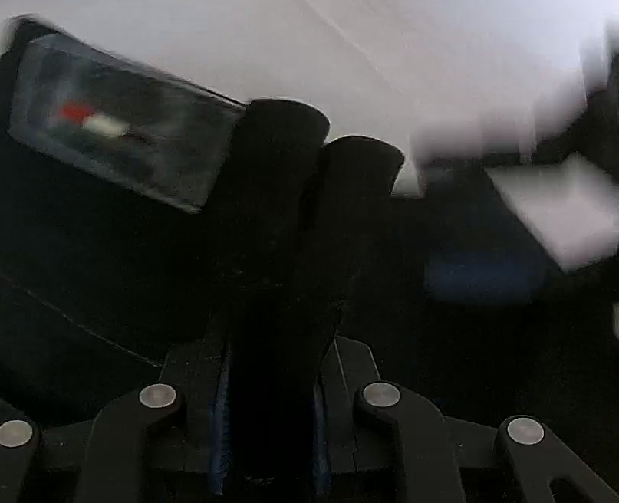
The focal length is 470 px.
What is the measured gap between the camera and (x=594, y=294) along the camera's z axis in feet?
0.681

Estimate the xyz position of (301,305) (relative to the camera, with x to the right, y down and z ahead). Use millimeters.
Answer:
(-2, 11, 100)

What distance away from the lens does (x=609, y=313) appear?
0.201 meters

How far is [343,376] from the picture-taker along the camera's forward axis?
9.6 centimetres

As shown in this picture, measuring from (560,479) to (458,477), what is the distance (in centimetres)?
1.9

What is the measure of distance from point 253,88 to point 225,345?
1.394 ft

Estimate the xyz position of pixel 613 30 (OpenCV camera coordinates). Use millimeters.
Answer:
(1033, -686, 1222)

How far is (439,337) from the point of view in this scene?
23.7 cm

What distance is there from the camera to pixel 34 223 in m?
0.138

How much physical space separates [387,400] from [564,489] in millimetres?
37

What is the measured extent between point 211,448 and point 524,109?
55.3 centimetres

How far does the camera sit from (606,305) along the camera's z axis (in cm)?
20.2

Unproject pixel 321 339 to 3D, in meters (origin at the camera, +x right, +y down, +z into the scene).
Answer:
(0.003, 0.018, 0.099)

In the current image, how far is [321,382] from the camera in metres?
0.096

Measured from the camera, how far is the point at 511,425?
78 millimetres

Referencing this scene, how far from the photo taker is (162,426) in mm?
78

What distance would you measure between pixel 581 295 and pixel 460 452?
177 millimetres
